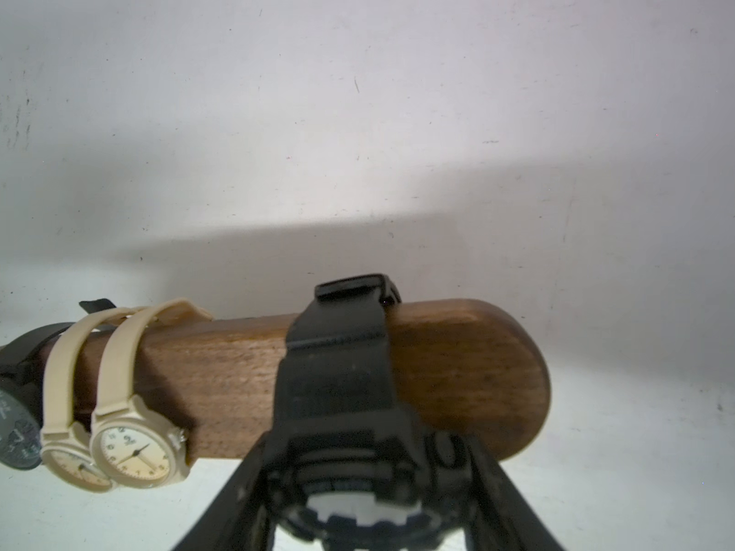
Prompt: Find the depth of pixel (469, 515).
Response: about 6.8 cm

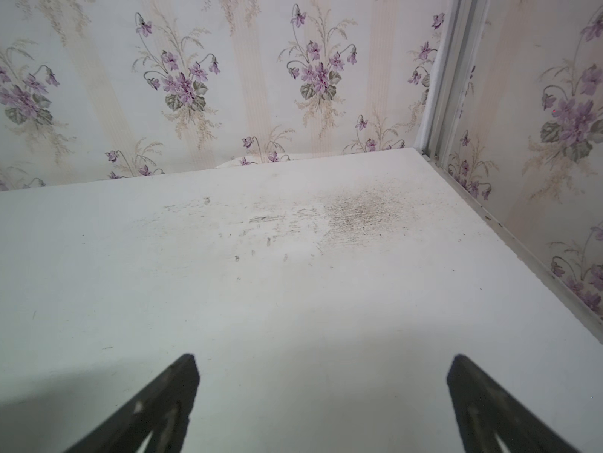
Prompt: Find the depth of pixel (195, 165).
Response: about 50.2 cm

